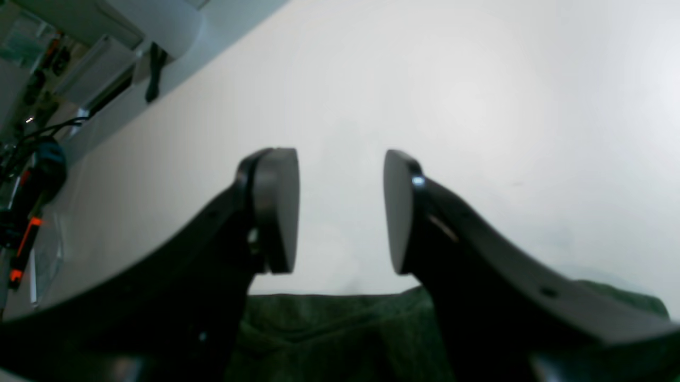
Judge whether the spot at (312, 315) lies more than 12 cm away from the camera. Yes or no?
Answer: Yes.
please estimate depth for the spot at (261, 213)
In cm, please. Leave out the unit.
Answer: 7.9
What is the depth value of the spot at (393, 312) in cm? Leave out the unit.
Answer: 15.8
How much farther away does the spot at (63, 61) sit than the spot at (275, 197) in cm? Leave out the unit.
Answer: 76.3
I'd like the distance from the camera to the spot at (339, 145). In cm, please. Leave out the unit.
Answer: 23.5
